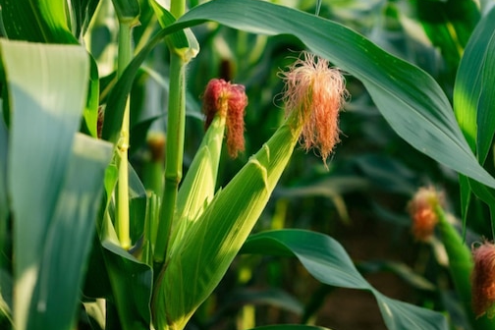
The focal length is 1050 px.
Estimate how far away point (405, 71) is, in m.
0.936
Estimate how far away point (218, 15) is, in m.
0.916
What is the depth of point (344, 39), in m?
0.923
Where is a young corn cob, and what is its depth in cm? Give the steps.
Location: (244, 195)
Edge pixels: (155, 325), (332, 69)
Size in the image = √((332 - 155)² + (325 - 69)²) = 311 px
True size ≈ 30.0 cm
Depth = focal length × true size / size in the image = 1050 × 30.0 / 311 = 101.3 cm
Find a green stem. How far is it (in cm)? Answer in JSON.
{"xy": [122, 66], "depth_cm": 101.0}
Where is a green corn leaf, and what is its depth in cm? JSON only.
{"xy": [407, 119], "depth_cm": 92.4}
